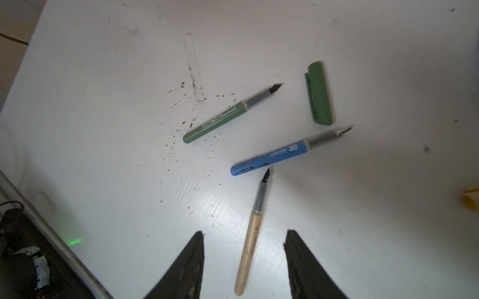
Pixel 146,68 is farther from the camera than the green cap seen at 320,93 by 6.4 centimeters.
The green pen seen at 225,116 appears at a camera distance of 18.0 centimeters.
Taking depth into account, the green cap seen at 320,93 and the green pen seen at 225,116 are 9.6 centimeters apart.
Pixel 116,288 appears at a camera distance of 21.3 centimeters.
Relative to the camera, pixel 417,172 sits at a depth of 14.5 centimeters.
